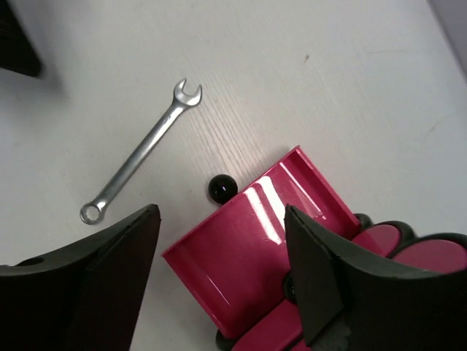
The span of the round black knob @ column 222, row 188 from edge to edge is 28 millimeters.
